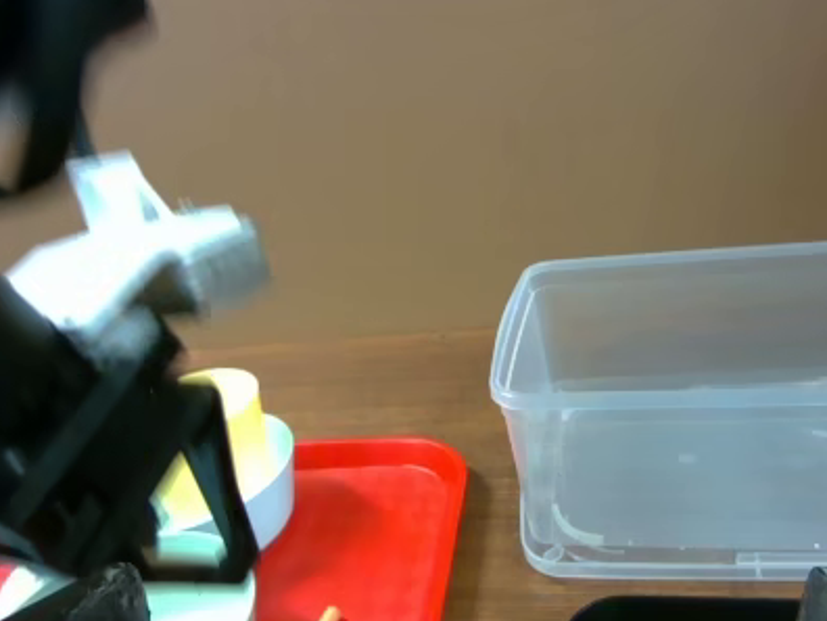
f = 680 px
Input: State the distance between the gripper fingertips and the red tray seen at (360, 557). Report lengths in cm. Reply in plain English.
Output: Looks like 29.7 centimetres.
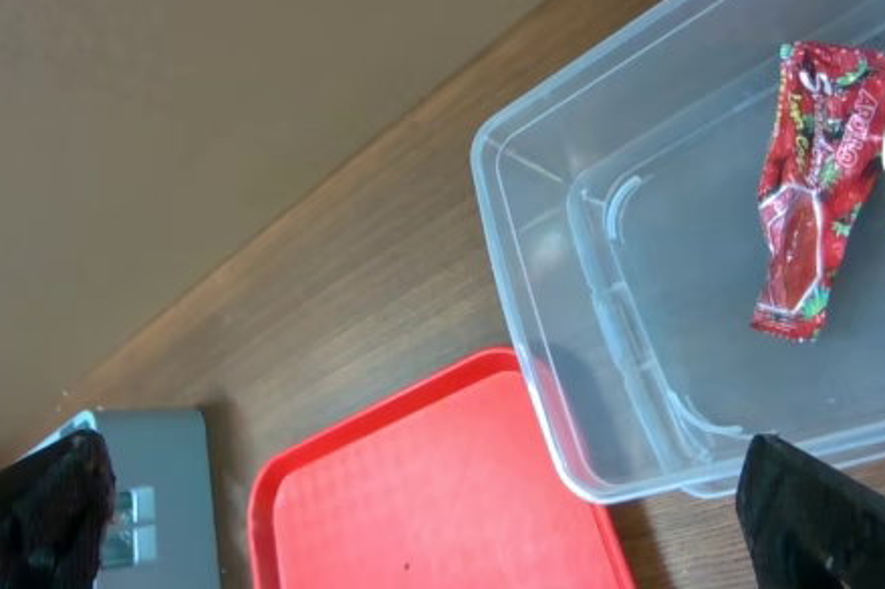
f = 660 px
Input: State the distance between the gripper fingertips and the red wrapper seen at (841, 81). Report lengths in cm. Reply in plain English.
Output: Looks like 29.4 centimetres.
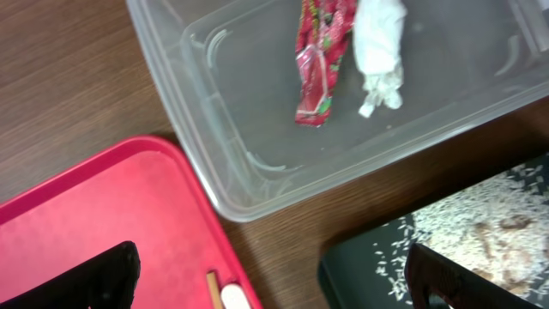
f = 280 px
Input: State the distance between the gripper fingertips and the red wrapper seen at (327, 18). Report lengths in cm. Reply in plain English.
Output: Looks like 22.5 centimetres.
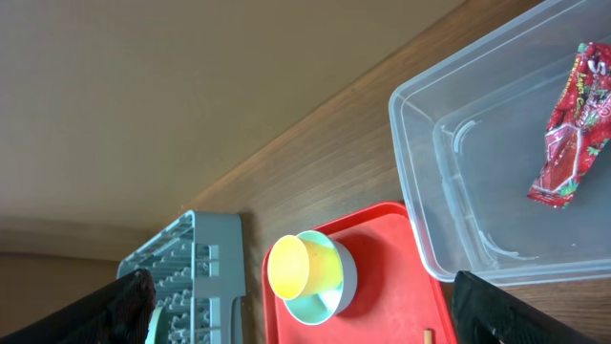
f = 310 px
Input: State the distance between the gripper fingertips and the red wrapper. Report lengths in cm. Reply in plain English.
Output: Looks like 28.6 centimetres.
